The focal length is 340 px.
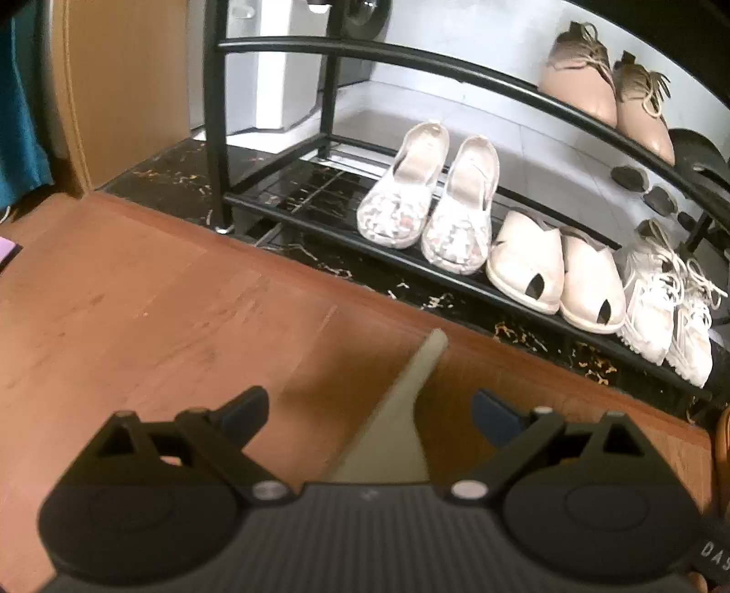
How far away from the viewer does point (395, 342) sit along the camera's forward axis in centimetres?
34.1

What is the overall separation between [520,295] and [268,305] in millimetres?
264

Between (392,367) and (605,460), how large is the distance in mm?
264

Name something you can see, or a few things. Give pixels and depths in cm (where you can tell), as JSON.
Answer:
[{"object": "reddish-brown wooden floor", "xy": [136, 295], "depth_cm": 32.9}, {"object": "olive-green flat slipper", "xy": [402, 410]}]

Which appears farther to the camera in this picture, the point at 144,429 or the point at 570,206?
the point at 570,206

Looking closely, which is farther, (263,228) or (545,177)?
(545,177)

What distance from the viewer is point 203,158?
0.58 meters

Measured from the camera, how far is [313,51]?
23.8cm

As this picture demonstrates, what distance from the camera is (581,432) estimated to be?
7.8cm

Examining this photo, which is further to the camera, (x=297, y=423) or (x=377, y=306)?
(x=377, y=306)

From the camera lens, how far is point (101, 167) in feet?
1.52

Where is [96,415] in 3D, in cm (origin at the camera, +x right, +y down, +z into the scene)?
(-25.6, 10.1, 22.7)

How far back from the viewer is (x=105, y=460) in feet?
0.18

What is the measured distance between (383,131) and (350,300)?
25.69 inches

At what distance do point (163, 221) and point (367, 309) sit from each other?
1.127 ft

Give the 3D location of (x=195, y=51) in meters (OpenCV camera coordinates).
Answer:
(-0.392, -0.579, 0.517)

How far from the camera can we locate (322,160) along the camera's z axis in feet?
2.02

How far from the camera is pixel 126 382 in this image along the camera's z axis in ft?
0.85
